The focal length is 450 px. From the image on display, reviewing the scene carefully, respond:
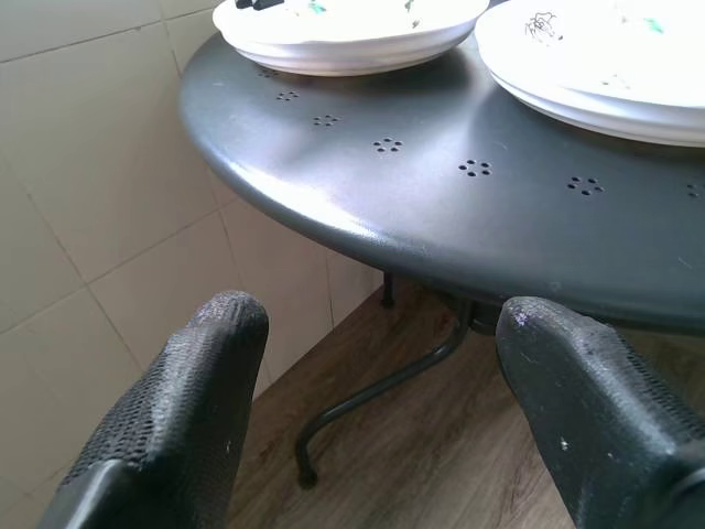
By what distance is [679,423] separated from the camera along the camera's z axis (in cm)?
5.8

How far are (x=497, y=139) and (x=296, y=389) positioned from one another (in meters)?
0.739

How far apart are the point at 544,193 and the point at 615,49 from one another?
6.94 inches

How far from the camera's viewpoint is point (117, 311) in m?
0.576

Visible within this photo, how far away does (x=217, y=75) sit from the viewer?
355mm

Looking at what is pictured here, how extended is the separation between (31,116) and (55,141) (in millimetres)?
30

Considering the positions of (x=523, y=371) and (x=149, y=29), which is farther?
(x=149, y=29)

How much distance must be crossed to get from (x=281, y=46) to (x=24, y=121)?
0.904ft

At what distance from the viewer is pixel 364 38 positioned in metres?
0.296

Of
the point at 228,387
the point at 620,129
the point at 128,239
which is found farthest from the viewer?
the point at 128,239

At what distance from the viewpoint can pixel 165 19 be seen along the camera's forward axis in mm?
468

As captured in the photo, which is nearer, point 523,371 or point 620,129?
point 523,371

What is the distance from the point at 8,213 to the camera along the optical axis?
436mm

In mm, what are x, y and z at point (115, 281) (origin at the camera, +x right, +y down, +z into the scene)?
(-301, 21, 557)

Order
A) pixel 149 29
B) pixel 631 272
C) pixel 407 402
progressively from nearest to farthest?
pixel 631 272 → pixel 149 29 → pixel 407 402

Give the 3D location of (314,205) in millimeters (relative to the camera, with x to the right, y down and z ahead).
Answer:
(-21, -29, 222)

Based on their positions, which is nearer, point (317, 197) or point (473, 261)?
point (473, 261)

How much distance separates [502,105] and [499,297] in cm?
16.0

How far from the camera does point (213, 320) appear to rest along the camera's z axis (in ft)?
0.274

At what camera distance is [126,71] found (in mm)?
460

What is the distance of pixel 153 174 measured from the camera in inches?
20.96

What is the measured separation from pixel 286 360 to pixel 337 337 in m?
0.122

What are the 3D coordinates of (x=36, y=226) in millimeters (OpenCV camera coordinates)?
(-330, -40, 460)
